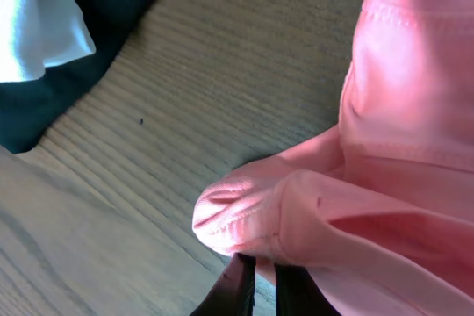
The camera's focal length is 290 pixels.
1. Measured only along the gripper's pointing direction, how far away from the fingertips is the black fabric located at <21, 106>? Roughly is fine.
7 centimeters
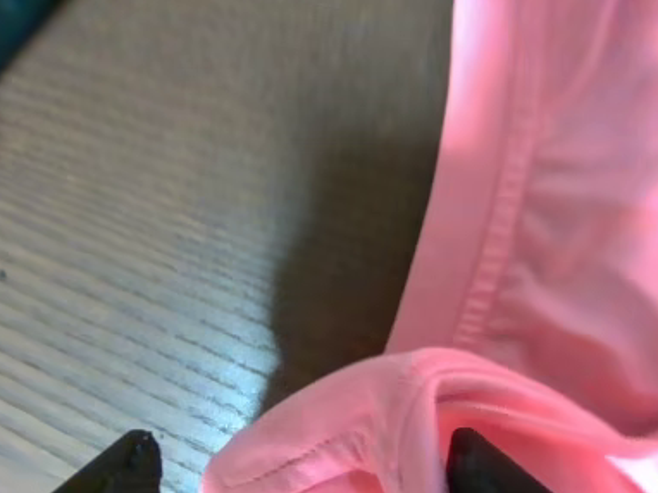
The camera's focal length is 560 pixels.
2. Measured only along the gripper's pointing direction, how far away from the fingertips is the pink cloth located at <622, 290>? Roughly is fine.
4 centimeters
